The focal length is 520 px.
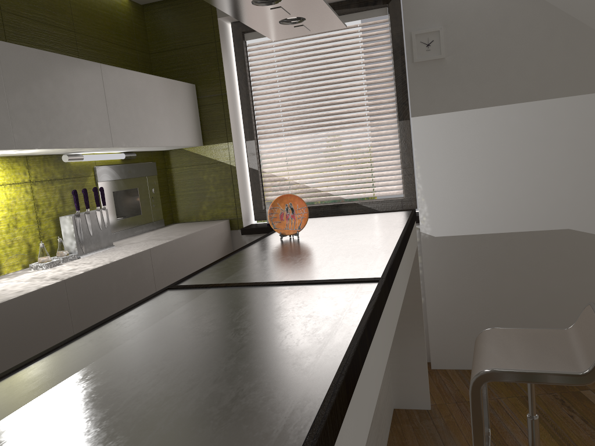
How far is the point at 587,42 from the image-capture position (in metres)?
2.88

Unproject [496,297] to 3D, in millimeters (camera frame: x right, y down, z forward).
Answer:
(1242, 462, 3217)

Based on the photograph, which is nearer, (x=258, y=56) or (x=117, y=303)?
(x=117, y=303)

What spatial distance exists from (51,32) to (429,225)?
245cm

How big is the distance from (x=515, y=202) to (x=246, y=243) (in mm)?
1823

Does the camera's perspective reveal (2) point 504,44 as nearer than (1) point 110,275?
No

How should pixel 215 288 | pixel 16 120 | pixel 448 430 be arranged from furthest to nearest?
1. pixel 448 430
2. pixel 16 120
3. pixel 215 288

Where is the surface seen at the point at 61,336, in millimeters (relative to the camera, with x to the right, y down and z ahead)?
(-951, 458, 2079)

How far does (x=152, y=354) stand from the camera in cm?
100

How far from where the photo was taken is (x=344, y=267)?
157 cm

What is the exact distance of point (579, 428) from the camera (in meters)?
2.55

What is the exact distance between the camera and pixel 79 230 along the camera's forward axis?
2.67 metres

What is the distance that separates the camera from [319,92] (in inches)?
561

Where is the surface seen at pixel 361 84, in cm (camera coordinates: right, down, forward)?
(44, -95, 353)

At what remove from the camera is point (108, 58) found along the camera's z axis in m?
3.25

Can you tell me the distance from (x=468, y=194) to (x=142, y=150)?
2081 millimetres

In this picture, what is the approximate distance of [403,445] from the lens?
2.58m

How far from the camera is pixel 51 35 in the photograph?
2787 millimetres

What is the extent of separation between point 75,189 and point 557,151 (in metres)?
2.69

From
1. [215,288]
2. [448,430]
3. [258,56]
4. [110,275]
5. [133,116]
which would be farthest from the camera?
[258,56]

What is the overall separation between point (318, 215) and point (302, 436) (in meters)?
3.10

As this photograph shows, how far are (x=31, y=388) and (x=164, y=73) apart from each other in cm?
317

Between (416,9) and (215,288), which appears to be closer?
(215,288)
